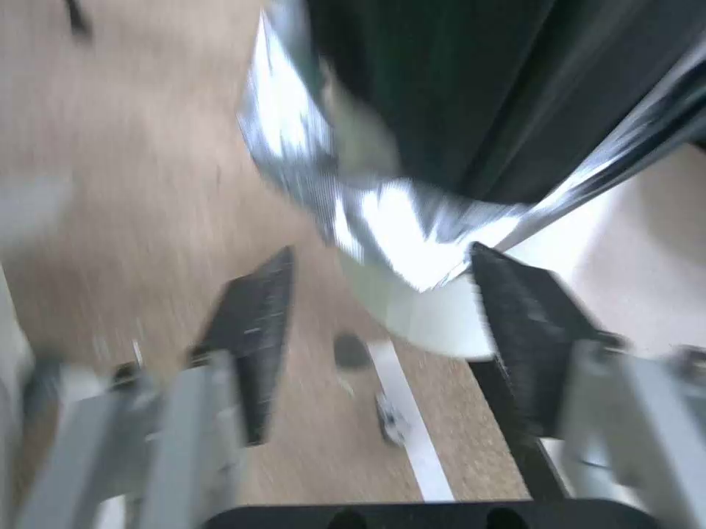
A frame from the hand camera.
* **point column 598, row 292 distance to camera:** 48.7 cm
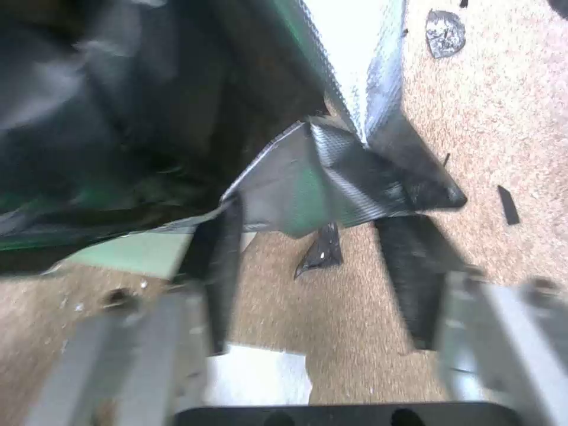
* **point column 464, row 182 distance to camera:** 32.6 cm
